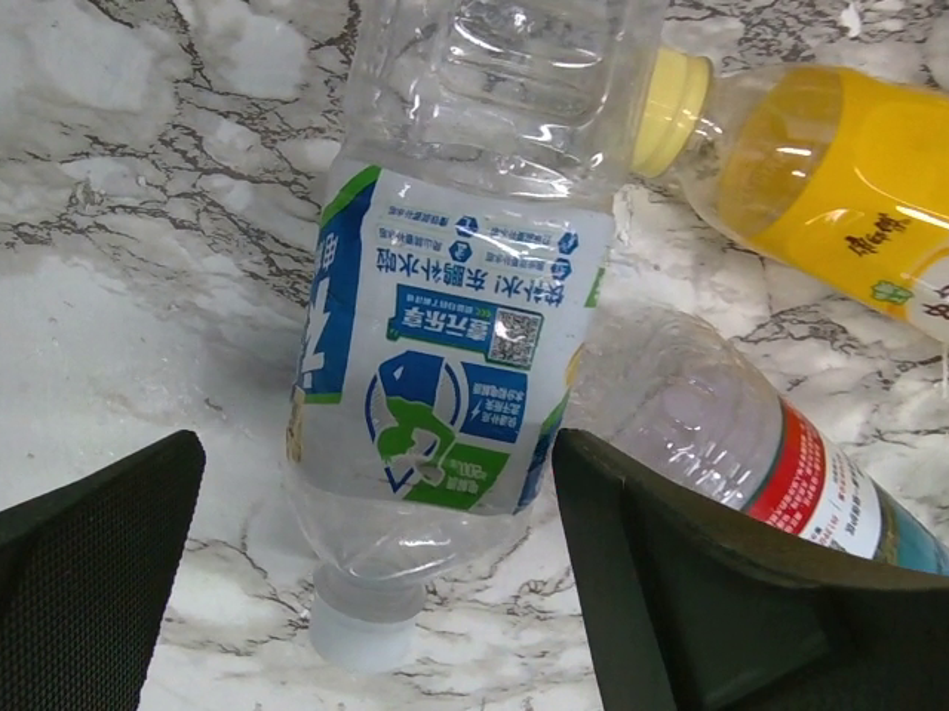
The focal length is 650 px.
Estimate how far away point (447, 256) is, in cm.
12.9
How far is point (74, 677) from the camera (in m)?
0.092
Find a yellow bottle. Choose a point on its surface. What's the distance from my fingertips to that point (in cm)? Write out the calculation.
Where the fingertips would meet: pixel (375, 444), depth ≈ 14.9 cm
Yellow bottle: pixel (848, 171), depth ≈ 15.0 cm
Ahead = object depth - fingertip depth = 15.0 - 14.9 = 0.1 cm
Right of the fingertips ≈ 11.1 cm
Down from the fingertips ≈ -6.4 cm
Total distance = √(ahead² + right² + down²) = √(0.1² + 11.1² + (-6.4)²) = 12.8 cm
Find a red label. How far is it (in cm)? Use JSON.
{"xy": [783, 507], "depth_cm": 15.5}
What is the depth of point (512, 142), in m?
0.128
